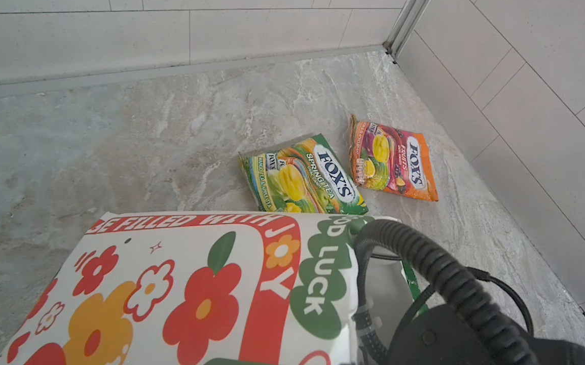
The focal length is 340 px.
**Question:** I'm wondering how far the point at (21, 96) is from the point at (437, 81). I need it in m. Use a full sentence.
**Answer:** The segment joining the point at (437, 81) and the point at (21, 96) has a length of 0.701 meters.

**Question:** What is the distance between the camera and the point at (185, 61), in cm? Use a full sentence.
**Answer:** Looking through the camera, the point at (185, 61) is about 58.8 centimeters away.

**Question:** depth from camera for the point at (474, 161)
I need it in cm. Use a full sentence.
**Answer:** The range from the camera to the point at (474, 161) is 69.4 centimeters.

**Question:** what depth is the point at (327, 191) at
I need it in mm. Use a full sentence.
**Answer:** The point at (327, 191) is at a depth of 472 millimeters.

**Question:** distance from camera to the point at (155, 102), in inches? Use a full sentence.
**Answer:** Measured from the camera, the point at (155, 102) is 20.2 inches away.

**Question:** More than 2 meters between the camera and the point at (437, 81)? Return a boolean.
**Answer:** False

